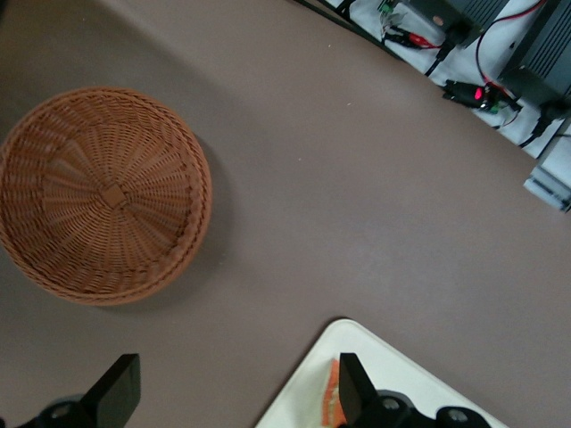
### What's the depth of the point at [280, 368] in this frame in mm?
522

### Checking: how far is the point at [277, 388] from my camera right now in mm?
522

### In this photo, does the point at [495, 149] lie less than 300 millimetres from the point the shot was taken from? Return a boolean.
false

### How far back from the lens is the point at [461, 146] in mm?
529

